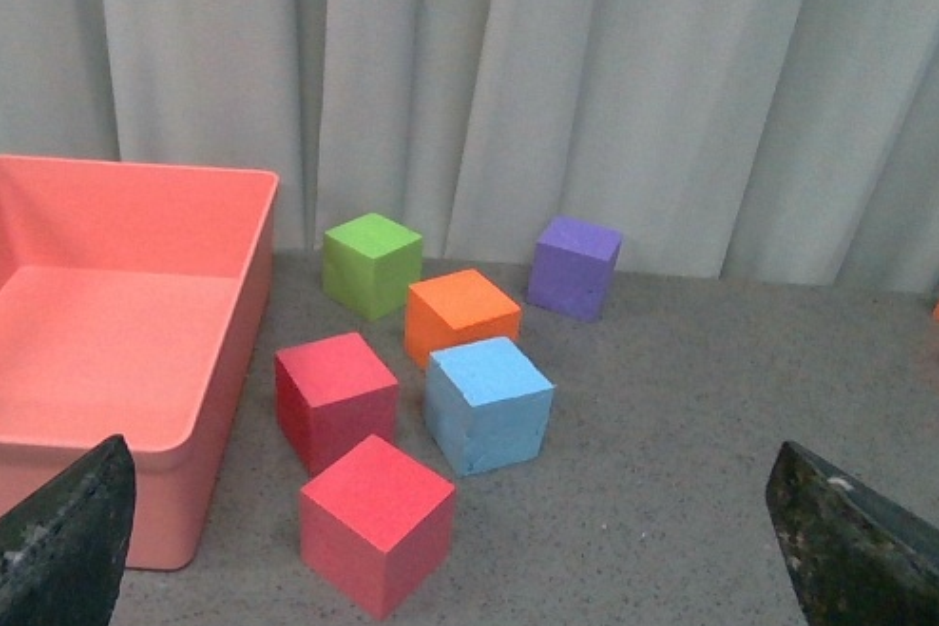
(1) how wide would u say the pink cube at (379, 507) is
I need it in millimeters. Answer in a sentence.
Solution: To fit around the pink cube at (379, 507), the fingers should spread 82 millimeters.
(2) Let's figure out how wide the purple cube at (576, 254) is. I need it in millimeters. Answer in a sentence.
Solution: Side to side, the width of the purple cube at (576, 254) is about 64 millimeters.
